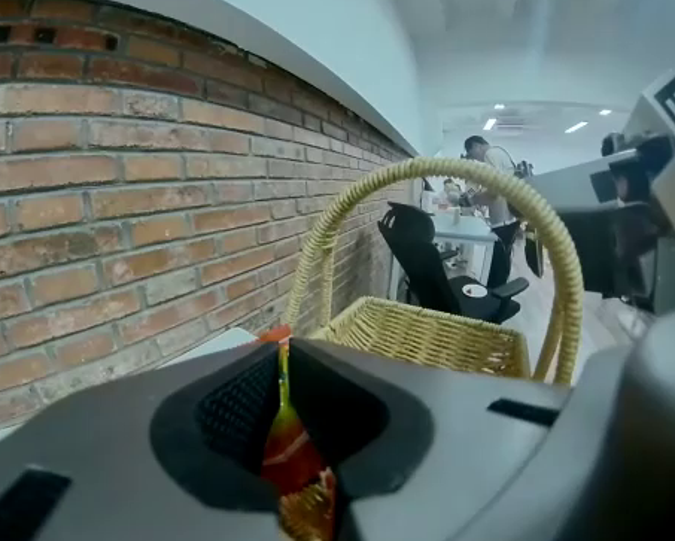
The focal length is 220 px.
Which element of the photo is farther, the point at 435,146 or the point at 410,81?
the point at 435,146

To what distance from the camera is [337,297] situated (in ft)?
3.521

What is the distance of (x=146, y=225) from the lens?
294 mm

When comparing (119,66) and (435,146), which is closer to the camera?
(119,66)

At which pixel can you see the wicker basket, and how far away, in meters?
(425, 334), 0.212 meters

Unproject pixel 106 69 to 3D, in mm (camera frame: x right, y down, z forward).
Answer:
(-350, -313, 144)

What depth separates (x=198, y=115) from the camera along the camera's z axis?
0.325 meters

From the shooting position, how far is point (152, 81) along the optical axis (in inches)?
8.69

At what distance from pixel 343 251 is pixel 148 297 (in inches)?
32.43

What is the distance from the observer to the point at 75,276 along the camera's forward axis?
201 millimetres

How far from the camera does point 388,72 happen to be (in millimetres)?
1013

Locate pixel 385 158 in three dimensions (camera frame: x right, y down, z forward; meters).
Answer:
(0.365, -0.771, 1.491)

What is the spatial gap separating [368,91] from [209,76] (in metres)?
0.678

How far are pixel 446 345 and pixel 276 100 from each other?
66.9cm

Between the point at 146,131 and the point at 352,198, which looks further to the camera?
the point at 146,131

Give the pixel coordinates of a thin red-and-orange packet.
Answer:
(289, 458)

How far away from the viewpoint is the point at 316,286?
871 millimetres

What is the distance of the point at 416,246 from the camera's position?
1.013 meters

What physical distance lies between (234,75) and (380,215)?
4.161ft
